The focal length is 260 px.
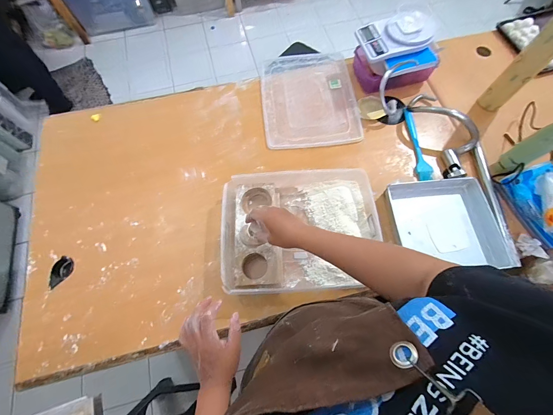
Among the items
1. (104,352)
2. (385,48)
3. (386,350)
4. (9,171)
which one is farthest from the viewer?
(9,171)

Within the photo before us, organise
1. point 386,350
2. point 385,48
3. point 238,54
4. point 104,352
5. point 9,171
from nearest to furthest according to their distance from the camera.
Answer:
point 386,350 → point 104,352 → point 385,48 → point 9,171 → point 238,54

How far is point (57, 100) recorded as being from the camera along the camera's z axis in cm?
162.1

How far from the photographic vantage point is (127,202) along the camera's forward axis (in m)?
0.676

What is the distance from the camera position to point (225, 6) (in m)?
1.808

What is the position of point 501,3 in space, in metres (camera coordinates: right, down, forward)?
(1.582, -1.431, 1.818)

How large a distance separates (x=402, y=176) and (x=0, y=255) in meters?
1.863

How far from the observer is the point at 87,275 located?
0.610 meters

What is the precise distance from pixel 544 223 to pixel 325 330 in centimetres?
62.6

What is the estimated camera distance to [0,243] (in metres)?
1.313

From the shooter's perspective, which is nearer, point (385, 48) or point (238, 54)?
point (385, 48)

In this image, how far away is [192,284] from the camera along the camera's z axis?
1.963ft

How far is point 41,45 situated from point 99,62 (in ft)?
1.477

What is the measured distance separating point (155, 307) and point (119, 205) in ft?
0.924

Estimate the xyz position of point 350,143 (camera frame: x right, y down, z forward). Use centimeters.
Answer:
(20.6, -17.8, 71.8)

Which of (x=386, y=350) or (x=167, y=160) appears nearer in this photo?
(x=386, y=350)

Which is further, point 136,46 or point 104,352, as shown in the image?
point 136,46

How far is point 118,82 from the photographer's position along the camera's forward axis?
172.3 centimetres

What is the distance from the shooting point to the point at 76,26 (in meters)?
1.737

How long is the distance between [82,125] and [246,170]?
49.8 centimetres

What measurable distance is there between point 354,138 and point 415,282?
0.476 meters

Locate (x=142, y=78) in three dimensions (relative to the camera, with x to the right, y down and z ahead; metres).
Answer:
(-0.895, -0.863, 1.734)

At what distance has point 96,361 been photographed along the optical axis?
54.9 cm
